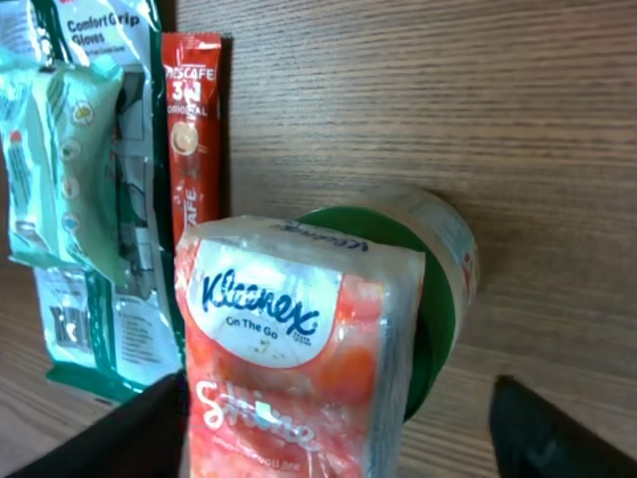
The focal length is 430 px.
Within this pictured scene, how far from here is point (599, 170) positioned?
0.149m

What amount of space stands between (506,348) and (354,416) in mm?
118

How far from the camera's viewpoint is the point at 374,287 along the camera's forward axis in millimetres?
81

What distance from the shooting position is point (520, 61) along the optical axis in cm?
15.3

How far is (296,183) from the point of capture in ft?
0.688

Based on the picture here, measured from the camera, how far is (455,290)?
12.7cm

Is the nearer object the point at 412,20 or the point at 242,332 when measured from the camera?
the point at 242,332

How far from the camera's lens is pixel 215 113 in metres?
0.216

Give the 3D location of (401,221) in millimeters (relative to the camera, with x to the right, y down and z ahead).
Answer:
(25, -5, 126)

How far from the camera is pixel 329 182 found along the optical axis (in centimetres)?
20.2

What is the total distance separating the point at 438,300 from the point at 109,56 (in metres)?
0.216

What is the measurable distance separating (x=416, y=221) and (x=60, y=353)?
29.2cm

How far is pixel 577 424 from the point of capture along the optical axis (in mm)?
68

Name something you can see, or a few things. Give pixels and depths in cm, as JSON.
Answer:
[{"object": "round green-topped tub", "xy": [443, 267], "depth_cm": 12.4}, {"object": "tissue pack", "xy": [297, 359], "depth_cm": 8.8}, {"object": "red coffee stick", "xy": [191, 121], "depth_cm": 21.7}, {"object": "wooden table", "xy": [583, 133], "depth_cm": 14.9}]

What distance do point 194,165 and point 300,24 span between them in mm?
85

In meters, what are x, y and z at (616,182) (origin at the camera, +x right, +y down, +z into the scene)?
(0.106, -0.020, 0.147)

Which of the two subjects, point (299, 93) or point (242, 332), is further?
point (299, 93)

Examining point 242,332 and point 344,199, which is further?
point 344,199
